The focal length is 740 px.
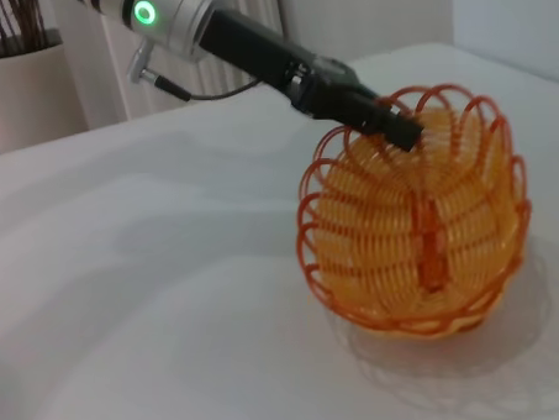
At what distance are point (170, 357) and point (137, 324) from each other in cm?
4.4

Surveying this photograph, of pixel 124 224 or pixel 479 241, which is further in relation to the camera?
pixel 124 224

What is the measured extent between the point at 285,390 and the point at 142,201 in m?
0.265

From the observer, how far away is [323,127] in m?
0.661

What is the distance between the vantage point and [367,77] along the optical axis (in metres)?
0.765

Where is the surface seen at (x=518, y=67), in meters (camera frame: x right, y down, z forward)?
(0.232, -0.138, 0.714)

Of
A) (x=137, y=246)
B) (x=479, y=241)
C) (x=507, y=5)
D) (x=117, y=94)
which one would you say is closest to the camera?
(x=479, y=241)

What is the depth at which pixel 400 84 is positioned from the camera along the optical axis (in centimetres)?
72.8

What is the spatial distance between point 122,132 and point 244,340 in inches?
15.41

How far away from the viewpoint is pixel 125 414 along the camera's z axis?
1.207 feet

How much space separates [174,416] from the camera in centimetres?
36.0

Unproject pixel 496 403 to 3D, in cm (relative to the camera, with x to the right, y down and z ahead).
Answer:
(9.6, 8.5, 32.9)

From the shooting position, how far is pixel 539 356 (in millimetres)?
351

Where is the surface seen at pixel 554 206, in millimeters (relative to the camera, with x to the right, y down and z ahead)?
(175, -2, 469)

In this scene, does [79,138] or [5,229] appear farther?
[79,138]

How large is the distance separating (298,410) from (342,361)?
0.126 ft

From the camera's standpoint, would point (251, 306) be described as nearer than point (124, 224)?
Yes

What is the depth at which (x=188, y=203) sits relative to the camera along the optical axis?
1.869ft

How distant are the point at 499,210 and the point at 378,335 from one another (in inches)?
3.54

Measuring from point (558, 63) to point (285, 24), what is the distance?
147.6 cm

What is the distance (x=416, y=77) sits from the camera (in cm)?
74.0

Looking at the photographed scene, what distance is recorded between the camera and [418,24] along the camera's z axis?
1.298m

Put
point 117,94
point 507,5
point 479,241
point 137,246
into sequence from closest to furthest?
point 479,241 → point 137,246 → point 507,5 → point 117,94
